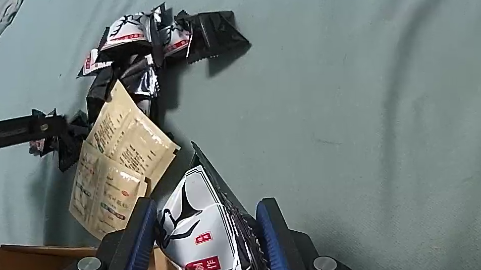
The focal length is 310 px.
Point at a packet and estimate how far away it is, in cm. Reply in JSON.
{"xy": [207, 234], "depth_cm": 10.6}
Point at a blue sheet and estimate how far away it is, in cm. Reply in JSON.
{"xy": [418, 100], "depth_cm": 18.6}
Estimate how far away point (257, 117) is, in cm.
24.0
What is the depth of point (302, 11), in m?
0.26
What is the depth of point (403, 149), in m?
0.18
